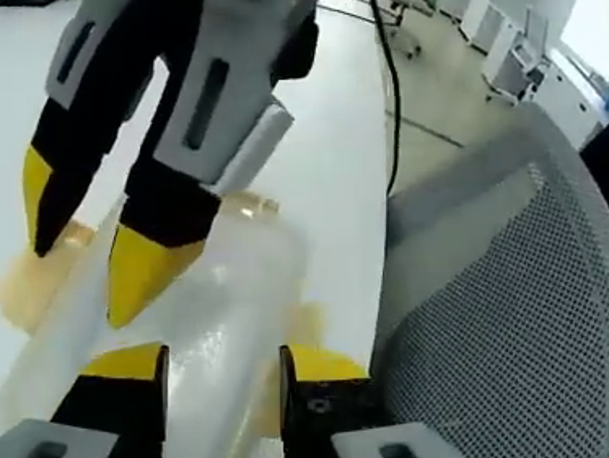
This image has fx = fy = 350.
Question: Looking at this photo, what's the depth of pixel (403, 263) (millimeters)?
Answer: The depth is 313 mm.

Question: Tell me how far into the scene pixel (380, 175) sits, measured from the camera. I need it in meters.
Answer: It's 0.352 m away.

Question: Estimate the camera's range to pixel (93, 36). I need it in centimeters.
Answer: It's roughly 9.3 cm from the lens.

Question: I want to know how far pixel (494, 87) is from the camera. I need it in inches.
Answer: Looks like 124.1 in.

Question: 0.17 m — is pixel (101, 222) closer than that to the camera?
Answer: nope

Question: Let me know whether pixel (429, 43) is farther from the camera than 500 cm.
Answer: nope

